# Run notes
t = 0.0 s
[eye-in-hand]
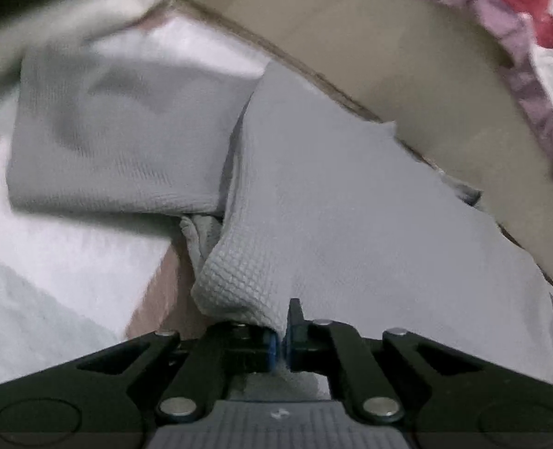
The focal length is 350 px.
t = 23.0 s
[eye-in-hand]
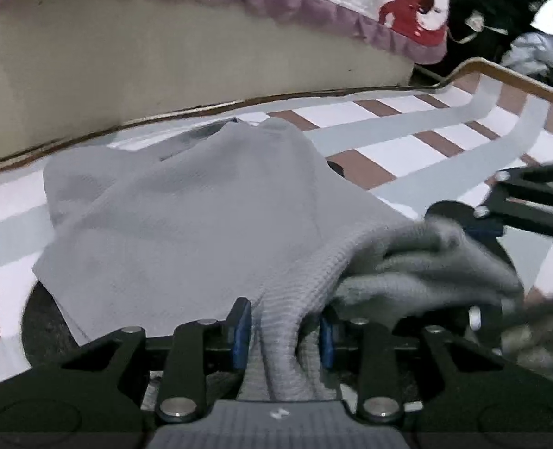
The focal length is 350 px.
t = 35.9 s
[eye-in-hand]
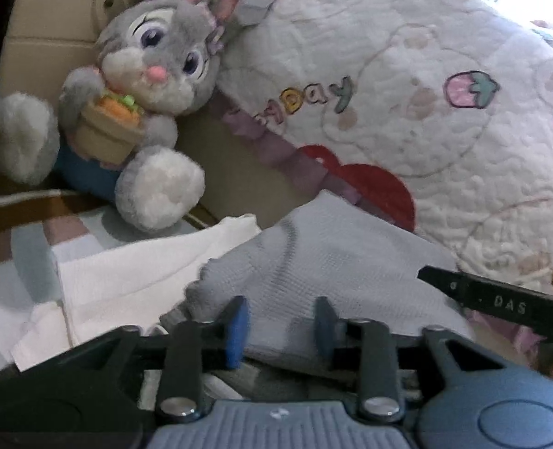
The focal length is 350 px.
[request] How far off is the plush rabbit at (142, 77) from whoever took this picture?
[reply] 0.419 m
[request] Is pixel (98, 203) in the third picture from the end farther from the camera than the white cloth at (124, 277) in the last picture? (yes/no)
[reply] No
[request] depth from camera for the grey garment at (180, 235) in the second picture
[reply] 0.221 m
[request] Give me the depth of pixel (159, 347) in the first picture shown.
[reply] 0.086 m
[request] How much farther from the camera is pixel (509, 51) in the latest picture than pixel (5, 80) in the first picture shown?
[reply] 0.212 m
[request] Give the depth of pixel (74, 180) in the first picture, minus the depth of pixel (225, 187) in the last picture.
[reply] -0.441 m
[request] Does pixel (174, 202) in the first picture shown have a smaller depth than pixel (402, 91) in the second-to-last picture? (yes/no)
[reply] Yes
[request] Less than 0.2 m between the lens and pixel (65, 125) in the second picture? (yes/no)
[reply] No
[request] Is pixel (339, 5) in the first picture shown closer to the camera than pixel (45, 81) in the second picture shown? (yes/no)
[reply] No
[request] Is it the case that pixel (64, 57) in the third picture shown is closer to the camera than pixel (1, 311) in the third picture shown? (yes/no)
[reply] No
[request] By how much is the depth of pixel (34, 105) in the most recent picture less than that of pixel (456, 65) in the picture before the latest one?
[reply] 0.406 m
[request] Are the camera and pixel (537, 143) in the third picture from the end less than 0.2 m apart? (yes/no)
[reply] No
